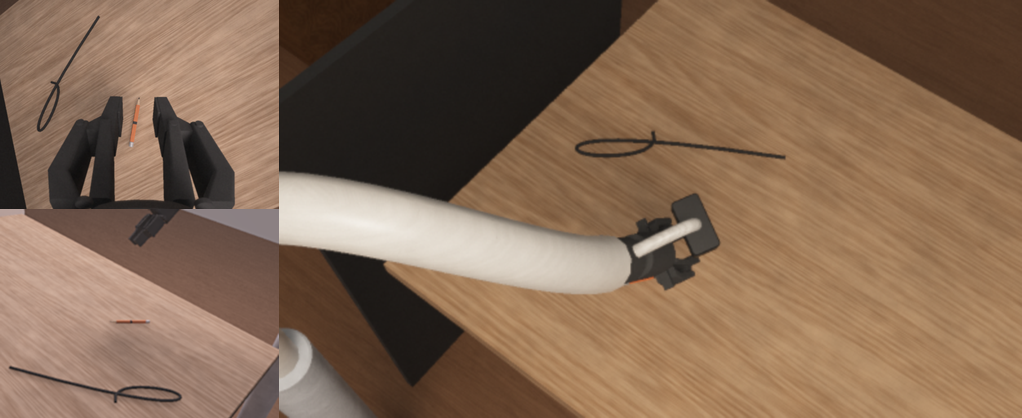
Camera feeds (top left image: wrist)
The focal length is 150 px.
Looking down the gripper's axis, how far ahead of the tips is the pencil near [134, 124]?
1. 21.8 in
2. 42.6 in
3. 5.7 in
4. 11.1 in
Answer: 3
